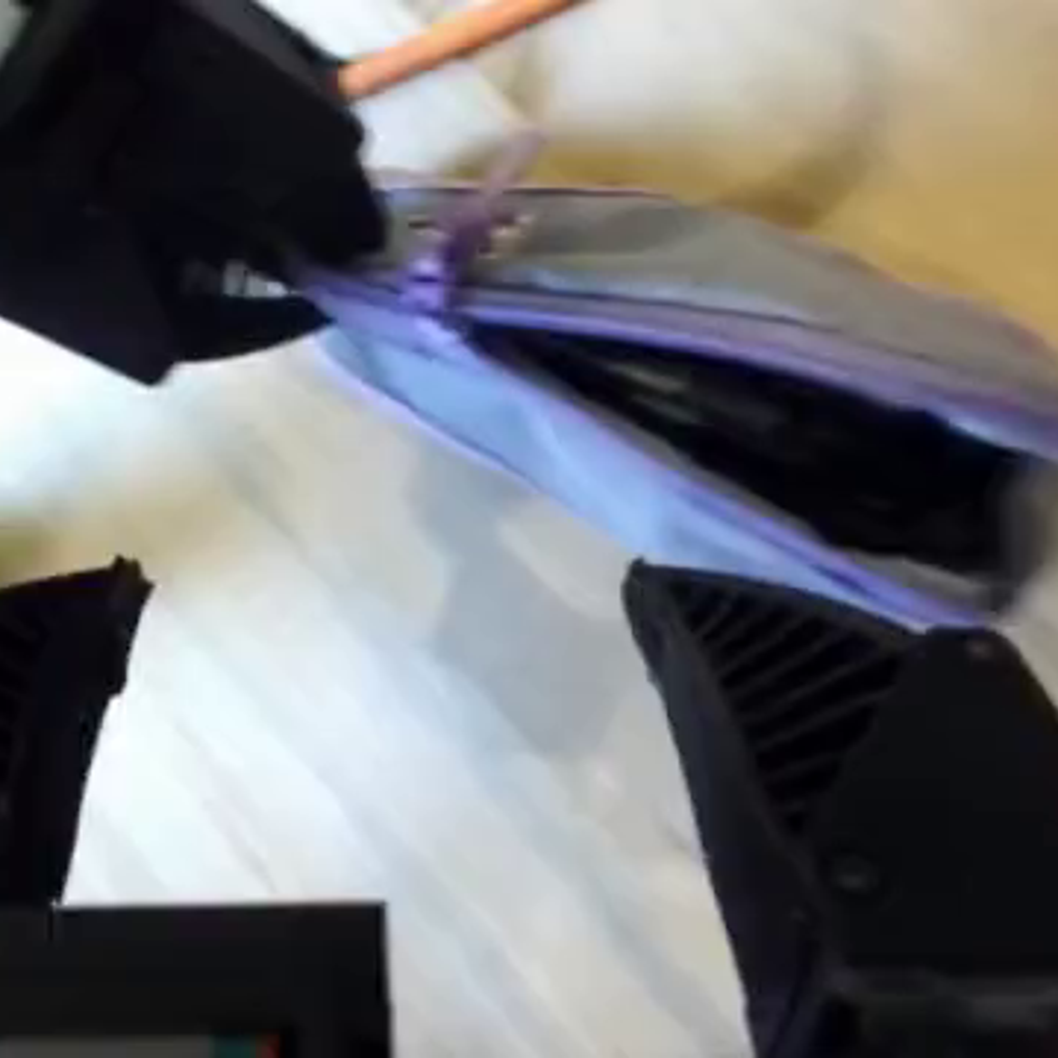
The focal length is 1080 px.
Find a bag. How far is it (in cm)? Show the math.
Position in the image: (783, 412)
Edges: (373, 256), (1036, 522)
Size in the image = sqrt((1036 - 373)^2 + (522 - 256)^2) = 714 px
True size ≈ 19.1 cm
Depth = focal length * true size / size in the image = 1080 * 19.1 / 714 = 28.9 cm
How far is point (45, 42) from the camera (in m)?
0.191
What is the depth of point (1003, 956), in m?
0.099
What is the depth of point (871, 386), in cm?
21.6
